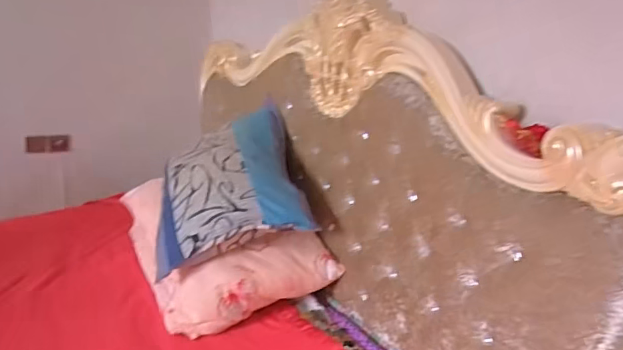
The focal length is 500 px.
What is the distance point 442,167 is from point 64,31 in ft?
5.992

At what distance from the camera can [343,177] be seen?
1.406 metres

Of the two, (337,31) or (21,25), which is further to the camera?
(21,25)

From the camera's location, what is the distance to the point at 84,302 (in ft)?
4.842

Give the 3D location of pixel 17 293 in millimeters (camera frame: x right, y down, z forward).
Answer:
(-901, 363, 1533)

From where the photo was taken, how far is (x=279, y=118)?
5.505 ft

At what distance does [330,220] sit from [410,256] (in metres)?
0.317

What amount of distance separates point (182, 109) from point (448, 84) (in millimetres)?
1705

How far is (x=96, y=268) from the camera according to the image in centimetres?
166.6

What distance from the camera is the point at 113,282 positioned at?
1577mm

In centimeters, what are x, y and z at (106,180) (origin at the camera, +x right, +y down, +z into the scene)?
(-97.7, 2.4, 239.2)

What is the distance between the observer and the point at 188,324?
4.335ft

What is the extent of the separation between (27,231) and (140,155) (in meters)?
0.740

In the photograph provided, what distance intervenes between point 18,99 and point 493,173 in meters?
1.964

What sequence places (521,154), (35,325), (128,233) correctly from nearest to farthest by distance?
1. (521,154)
2. (35,325)
3. (128,233)

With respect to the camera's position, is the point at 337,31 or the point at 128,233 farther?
the point at 128,233

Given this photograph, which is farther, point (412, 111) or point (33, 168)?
point (33, 168)

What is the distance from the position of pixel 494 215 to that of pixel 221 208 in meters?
0.685

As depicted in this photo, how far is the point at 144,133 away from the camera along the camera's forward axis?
2.474 m

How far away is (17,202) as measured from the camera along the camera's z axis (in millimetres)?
2141

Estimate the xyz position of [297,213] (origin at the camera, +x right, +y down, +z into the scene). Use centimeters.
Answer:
(-3.6, 10.0, 130.7)

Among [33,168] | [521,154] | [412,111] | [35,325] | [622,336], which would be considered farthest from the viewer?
[33,168]

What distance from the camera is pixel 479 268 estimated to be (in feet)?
3.356
